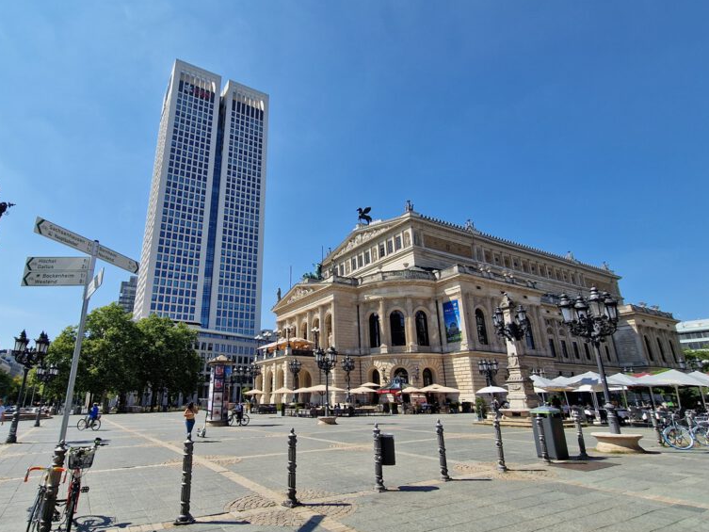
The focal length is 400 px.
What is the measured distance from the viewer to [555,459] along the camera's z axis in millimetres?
10115

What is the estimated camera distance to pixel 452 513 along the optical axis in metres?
5.81

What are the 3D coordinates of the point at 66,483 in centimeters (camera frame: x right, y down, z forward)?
(-578, 437, 729)

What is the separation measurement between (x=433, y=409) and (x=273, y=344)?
17266 mm

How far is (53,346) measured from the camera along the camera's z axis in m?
40.7

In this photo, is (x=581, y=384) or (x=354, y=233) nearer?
(x=581, y=384)

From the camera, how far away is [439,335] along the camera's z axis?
4121 cm

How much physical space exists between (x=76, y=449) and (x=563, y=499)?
7243mm

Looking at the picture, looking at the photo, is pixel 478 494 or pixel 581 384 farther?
pixel 581 384

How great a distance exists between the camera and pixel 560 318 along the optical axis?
177 feet

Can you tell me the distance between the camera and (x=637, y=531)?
5227 millimetres

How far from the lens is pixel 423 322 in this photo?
42242mm

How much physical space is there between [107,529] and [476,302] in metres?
40.2

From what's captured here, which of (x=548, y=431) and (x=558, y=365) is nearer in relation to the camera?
(x=548, y=431)

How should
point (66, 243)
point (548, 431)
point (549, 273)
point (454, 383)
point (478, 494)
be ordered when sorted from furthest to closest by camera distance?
point (549, 273), point (454, 383), point (548, 431), point (478, 494), point (66, 243)

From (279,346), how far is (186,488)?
36473 mm

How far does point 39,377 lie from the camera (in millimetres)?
22362

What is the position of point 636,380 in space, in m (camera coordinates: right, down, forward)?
(14.14, 5.86, 21.80)

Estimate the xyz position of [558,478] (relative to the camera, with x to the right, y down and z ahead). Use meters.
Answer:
(3.91, 4.15, 8.17)

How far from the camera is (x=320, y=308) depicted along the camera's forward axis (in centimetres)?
4397

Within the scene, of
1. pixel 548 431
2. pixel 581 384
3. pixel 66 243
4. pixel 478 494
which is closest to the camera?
pixel 66 243

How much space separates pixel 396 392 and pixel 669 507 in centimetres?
2902

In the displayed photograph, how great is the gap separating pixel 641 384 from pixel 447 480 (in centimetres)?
1774
